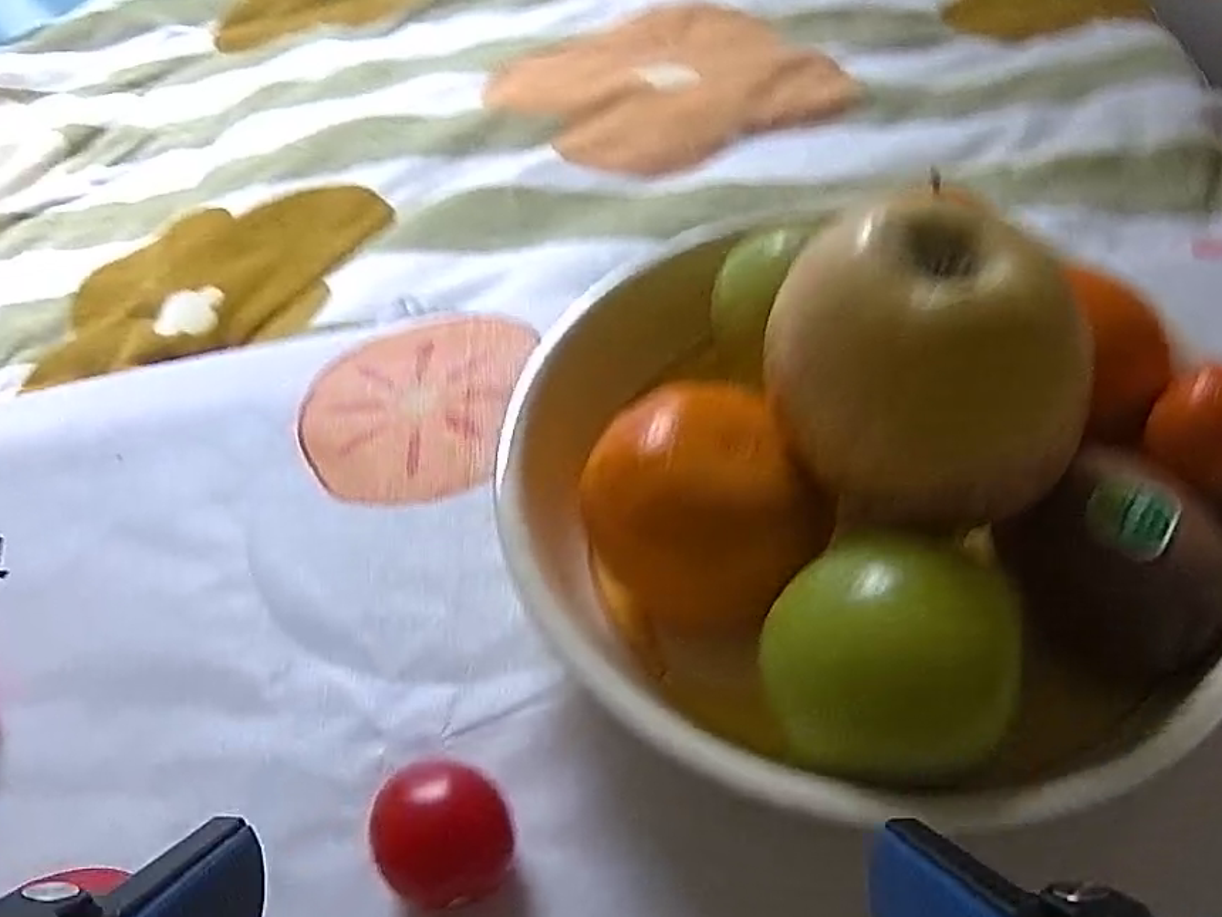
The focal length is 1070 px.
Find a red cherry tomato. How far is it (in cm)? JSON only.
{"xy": [438, 821], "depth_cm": 21.7}
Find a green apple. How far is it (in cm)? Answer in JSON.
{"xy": [887, 653], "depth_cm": 19.5}
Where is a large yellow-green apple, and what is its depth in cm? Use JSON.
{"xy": [927, 339], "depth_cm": 19.0}
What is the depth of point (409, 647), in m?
0.27
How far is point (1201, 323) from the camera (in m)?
0.31
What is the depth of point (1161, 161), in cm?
62.9
